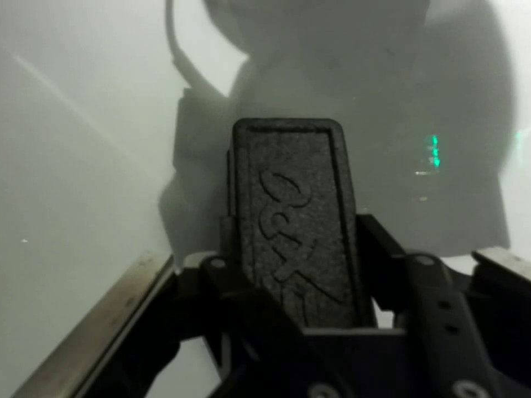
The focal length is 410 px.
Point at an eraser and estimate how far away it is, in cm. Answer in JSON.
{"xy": [293, 166], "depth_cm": 16.4}
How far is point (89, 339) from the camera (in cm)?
9.0
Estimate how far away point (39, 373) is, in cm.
8.1
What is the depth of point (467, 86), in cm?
22.5
